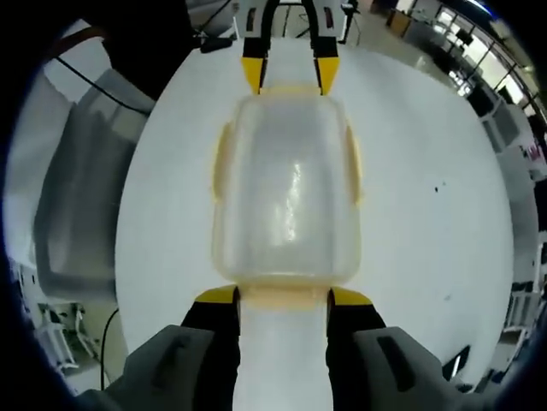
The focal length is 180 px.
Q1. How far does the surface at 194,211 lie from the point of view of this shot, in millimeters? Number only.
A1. 230

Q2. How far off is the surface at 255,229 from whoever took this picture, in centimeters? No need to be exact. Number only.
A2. 18

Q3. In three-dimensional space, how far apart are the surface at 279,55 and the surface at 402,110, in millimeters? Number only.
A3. 319

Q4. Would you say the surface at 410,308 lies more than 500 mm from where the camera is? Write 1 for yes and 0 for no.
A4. 0

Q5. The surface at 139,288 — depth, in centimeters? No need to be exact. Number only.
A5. 20

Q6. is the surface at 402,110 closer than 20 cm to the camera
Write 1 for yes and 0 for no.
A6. 0

